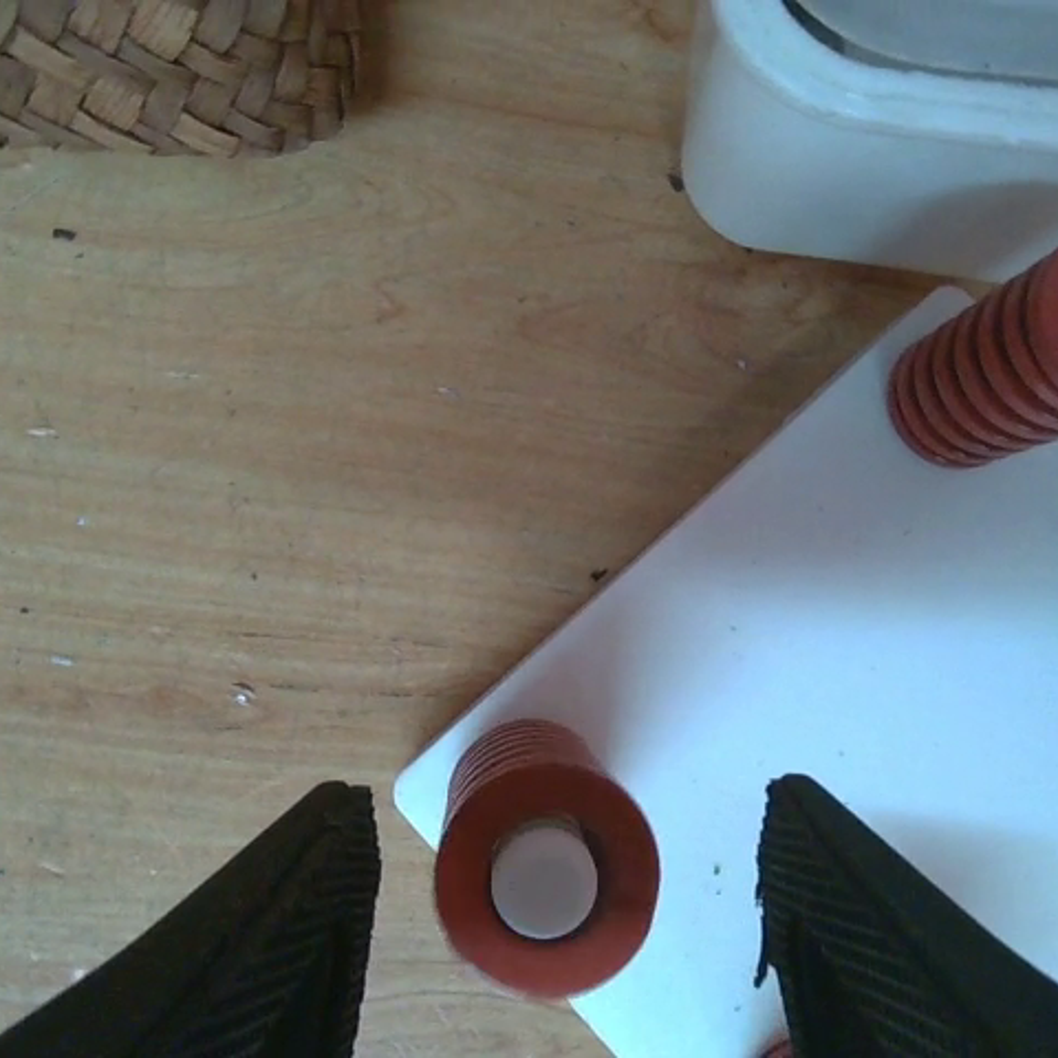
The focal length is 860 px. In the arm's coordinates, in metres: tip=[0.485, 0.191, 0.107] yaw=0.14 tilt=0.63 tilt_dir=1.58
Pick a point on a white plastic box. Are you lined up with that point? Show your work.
White plastic box: pixel (920, 144)
Spot straight below the gripper: (561, 795)
Gap right in the image ≈ 0.059 m
Gap up in the image ≈ 0.100 m
Image right, in the arm's axes = (cos(yaw), sin(yaw)) = (cos(0.14), sin(0.14)) = (0.990, 0.140)
Image up, in the arm's axes = (-sin(yaw), cos(yaw)) = (-0.140, 0.990)
Move = gap right × image right + gap up × image up = 0.059 × (0.990, 0.140) + 0.100 × (-0.140, 0.990) = (0.044, 0.107) m
Target = tip + move = (0.485, 0.191) + (0.044, 0.107) = (0.529, 0.298) m
Length of the move = √(0.044² + 0.107²) = 0.116 m
Lined up (within 0.02 m)? 0.116 ≥ 0.02, so no
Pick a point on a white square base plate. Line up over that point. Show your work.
White square base plate: pixel (911, 633)
Spot straight below the gripper: (561, 795)
Gap right in the image ≈ 0.076 m
Gap up in the image ≈ 0.023 m
Image right, in the arm's axes = (cos(yaw), sin(yaw)) = (cos(0.14), sin(0.14)) = (0.990, 0.140)
Image up, in the arm's axes = (-sin(yaw), cos(yaw)) = (-0.140, 0.990)
Move = gap right × image right + gap up × image up = 0.076 × (0.990, 0.140) + 0.023 × (-0.140, 0.990) = (0.072, 0.033) m
Target = tip + move = (0.485, 0.191) + (0.072, 0.033) = (0.557, 0.224) m
Length of the move = √(0.072² + 0.033²) = 0.079 m
Lined up already (within 0.02 m)? 0.079 ≥ 0.02, so no
